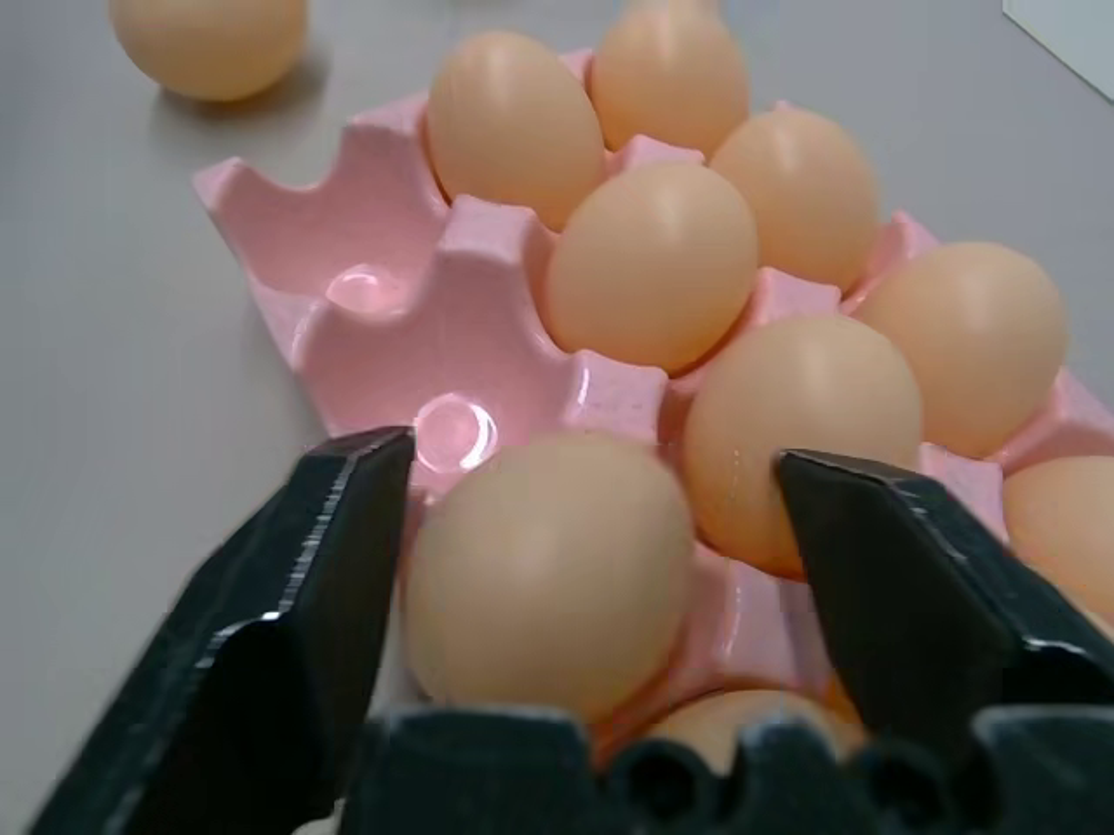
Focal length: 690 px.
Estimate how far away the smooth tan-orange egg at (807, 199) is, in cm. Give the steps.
Actual size: about 4.3 cm
Endpoints: (764, 116), (852, 283)
Size in the image = sqrt((852 - 764)^2 + (283 - 116)^2) = 189 px
Distance from the camera = focal length * actual size / size in the image = 690 * 4.3 / 189 = 15.7 cm
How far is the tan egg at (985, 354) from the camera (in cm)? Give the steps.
Actual size: about 3.9 cm
Endpoints: (928, 254), (1024, 421)
Size in the image = sqrt((1024 - 928)^2 + (421 - 254)^2) = 193 px
Distance from the camera = focal length * actual size / size in the image = 690 * 3.9 / 193 = 13.9 cm
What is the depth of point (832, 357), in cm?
11.6
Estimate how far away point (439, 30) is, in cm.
22.7
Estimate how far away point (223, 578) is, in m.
0.06
